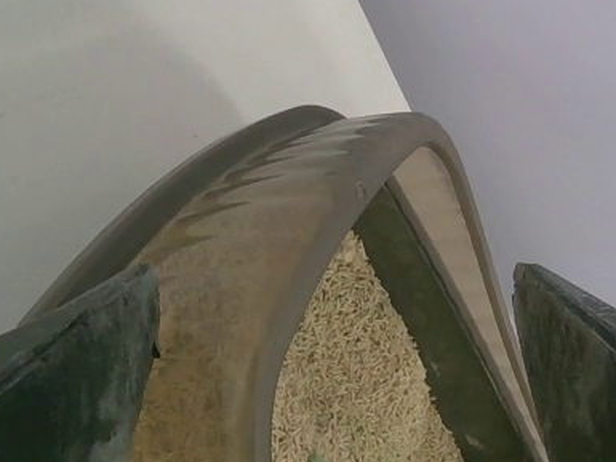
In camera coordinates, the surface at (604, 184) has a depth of 60 centimetres.
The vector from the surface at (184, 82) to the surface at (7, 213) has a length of 13 centimetres.
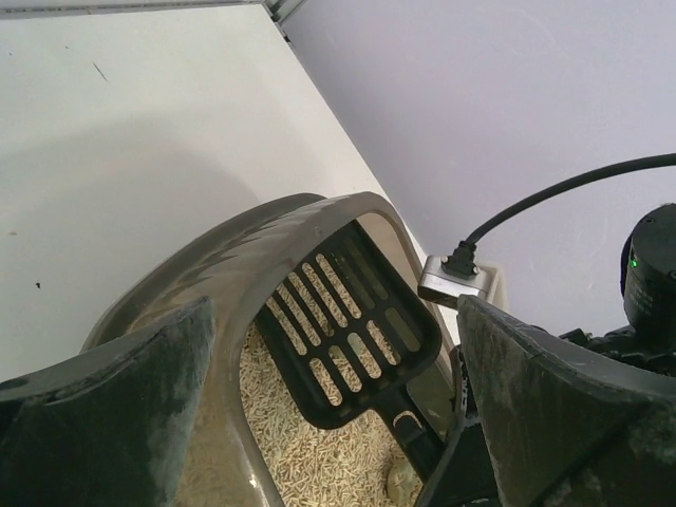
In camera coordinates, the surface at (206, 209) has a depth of 31 centimetres.
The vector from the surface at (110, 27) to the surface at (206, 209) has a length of 15 centimetres.
